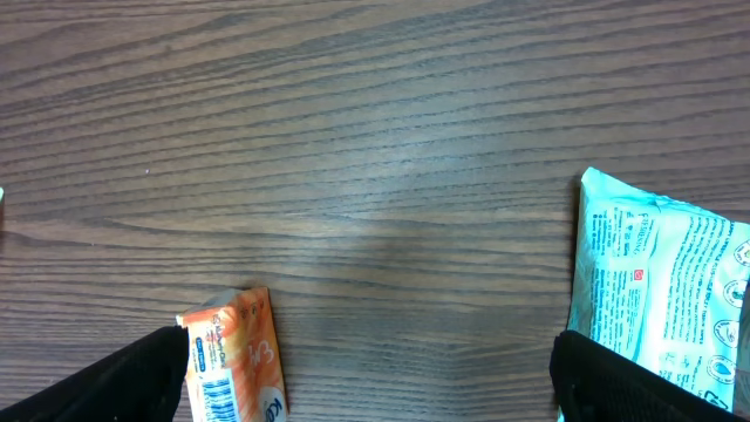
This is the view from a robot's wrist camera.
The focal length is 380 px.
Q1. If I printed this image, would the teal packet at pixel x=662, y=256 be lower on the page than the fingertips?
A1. no

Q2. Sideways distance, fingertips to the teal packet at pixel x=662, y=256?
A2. 13.4 cm to the right

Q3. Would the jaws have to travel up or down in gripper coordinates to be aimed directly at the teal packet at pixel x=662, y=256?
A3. down

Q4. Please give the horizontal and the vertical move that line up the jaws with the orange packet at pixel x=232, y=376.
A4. 6.0 cm to the left / 6.3 cm down

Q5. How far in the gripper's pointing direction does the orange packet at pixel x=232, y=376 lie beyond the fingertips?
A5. ~4.7 cm

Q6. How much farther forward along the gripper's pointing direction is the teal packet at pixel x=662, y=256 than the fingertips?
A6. ~7.9 cm

